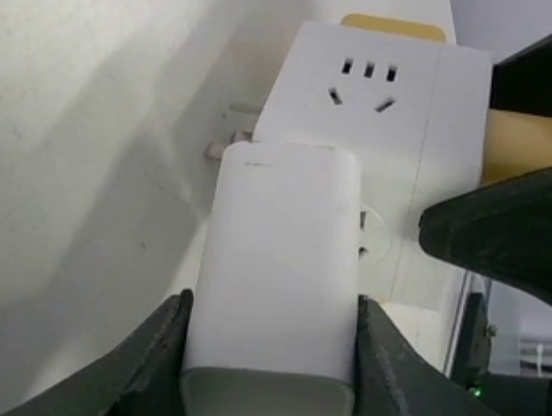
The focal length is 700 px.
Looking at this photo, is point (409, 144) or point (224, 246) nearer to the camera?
point (224, 246)

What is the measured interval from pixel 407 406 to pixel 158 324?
0.05 m

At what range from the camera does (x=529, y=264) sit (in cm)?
16.7

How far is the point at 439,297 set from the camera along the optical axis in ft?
0.66

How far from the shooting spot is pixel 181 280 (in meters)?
0.20

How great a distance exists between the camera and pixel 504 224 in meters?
0.16

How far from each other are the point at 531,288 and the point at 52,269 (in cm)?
11.4

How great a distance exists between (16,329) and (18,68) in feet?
0.18

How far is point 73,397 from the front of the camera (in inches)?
3.52

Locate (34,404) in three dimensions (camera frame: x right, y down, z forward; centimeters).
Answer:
(-3.1, 2.5, 8.8)

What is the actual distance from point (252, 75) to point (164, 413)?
0.16 m

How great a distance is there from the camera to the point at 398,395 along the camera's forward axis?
90 mm

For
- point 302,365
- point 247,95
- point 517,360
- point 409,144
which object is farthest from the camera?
point 517,360

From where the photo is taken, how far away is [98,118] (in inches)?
6.65

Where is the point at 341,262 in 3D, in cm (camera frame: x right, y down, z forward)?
(1.3, 1.0, 13.1)

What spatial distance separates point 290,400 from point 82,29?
9.9cm

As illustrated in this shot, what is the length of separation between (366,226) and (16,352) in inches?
3.71

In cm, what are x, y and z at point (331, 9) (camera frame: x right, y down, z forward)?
(2.4, -8.7, 30.7)

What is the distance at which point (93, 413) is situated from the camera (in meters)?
0.08

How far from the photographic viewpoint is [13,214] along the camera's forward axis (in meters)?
0.14

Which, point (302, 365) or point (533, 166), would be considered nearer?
point (302, 365)

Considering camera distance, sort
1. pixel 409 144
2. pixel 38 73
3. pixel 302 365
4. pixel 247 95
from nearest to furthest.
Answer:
pixel 302 365, pixel 38 73, pixel 409 144, pixel 247 95

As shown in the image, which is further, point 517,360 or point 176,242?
point 517,360
